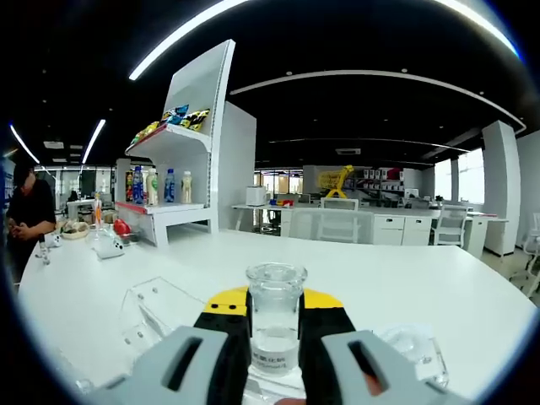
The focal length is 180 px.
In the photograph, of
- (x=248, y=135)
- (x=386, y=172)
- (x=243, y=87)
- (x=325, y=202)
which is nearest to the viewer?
(x=325, y=202)

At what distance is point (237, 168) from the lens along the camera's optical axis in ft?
9.807

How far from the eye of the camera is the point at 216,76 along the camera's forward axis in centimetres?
86.9

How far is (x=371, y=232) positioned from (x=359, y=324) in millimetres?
635

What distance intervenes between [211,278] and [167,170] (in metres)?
0.842

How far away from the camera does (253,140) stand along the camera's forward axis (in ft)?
11.376

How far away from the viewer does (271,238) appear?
0.902m

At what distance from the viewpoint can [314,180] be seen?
541.2 centimetres

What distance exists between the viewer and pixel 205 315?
0.208 feet

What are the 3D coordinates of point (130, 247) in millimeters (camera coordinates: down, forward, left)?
(192, 561, 634)

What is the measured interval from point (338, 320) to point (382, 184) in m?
6.118

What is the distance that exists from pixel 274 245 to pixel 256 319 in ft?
2.335

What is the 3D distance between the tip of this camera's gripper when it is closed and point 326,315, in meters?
0.059

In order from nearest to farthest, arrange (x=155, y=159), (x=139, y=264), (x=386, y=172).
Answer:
(x=139, y=264)
(x=155, y=159)
(x=386, y=172)

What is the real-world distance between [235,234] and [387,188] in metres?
5.623

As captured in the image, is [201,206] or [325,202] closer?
[201,206]

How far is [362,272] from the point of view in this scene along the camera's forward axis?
482 mm

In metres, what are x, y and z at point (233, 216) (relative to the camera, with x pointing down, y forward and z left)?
(0.212, 2.874, 0.713)

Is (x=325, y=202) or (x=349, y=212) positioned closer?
(x=349, y=212)

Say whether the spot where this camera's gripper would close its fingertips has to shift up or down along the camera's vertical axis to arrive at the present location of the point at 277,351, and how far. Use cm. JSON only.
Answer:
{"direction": "down", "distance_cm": 4.4}

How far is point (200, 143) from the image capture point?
845 mm

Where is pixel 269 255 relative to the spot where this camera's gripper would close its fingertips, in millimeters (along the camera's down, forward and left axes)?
(141, 529, 38)

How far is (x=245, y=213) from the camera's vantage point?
3.055m

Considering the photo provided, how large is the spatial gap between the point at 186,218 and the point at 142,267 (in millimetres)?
368

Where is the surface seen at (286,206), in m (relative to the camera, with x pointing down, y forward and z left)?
(0.039, 2.550, -0.142)

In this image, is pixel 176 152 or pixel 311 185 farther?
pixel 311 185

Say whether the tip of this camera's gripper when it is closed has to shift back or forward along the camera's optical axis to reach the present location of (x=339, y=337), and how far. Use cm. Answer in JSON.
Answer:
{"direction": "back", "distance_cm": 7.7}
